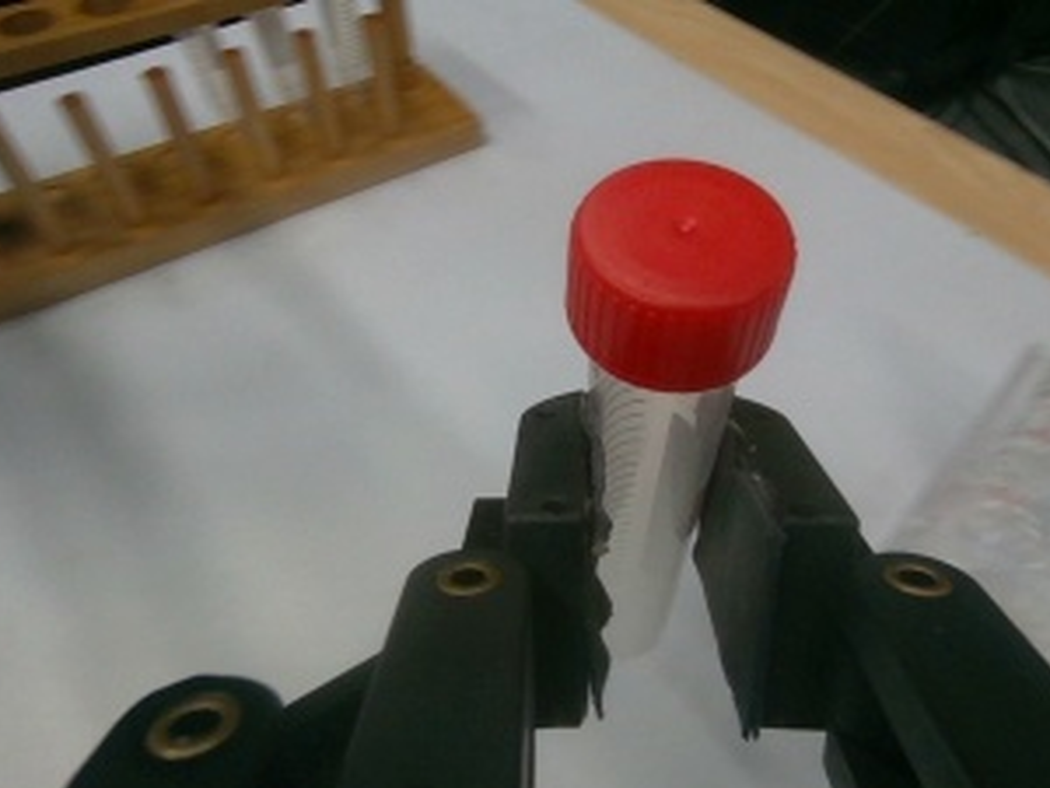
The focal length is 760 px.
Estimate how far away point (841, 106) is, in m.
0.448
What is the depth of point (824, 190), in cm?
36.6
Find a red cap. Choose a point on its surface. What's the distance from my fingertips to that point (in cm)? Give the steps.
Where the fingertips would meet: at (633, 463), depth ≈ 11.2 cm
Red cap: at (680, 239), depth ≈ 5.5 cm
Ahead = object depth - fingertip depth = 5.5 - 11.2 = -5.7 cm
Right of the fingertips ≈ -0.1 cm
Down from the fingertips ≈ -1.9 cm
Distance = √(ahead² + right² + down²) = √((-5.7)² + (-0.1)² + (-1.9)²) = 6.0 cm
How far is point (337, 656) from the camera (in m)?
0.227
